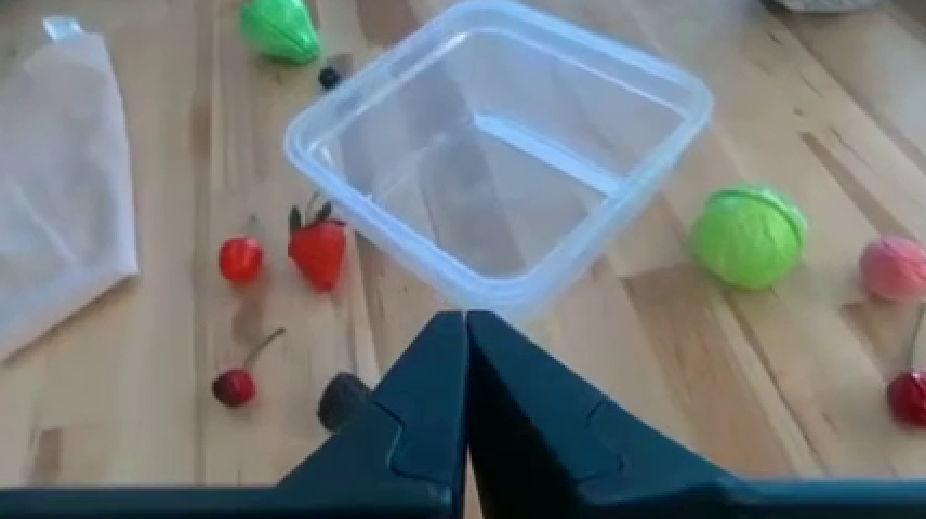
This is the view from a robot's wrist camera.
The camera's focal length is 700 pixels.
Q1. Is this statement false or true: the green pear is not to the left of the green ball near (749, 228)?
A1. false

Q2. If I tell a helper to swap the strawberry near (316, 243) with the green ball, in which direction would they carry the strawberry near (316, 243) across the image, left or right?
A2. right

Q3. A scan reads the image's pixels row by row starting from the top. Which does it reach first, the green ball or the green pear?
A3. the green pear

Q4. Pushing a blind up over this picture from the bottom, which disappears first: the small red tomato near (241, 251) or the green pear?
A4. the small red tomato

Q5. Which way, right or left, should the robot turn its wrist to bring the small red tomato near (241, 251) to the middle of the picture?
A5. left

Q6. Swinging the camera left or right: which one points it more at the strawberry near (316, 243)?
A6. left

